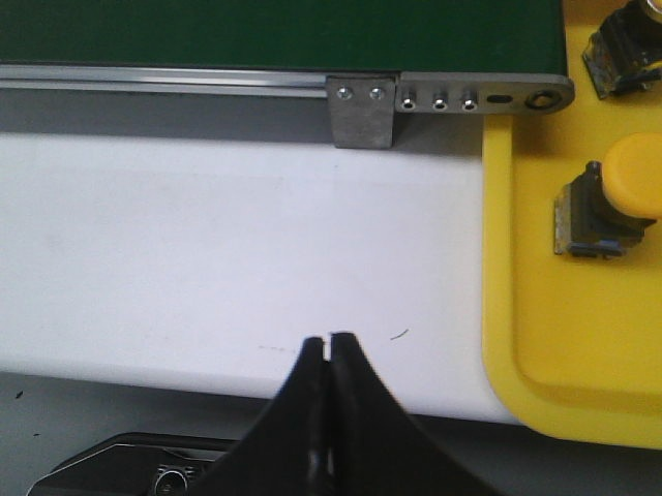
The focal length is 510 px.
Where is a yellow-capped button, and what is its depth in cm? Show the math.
Position in the image: (633, 162)
Edges: (631, 134), (631, 215)
Apparent size = 215 - 134 = 81 px
Real size ≈ 3.4 cm
Distance from the camera = focal length · real size / apparent size = 510 · 3.4 / 81 = 21.4 cm
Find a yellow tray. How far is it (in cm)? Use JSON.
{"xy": [573, 324], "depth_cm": 26.1}
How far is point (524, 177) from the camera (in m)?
0.289
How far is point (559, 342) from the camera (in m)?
0.259
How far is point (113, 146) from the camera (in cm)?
31.6
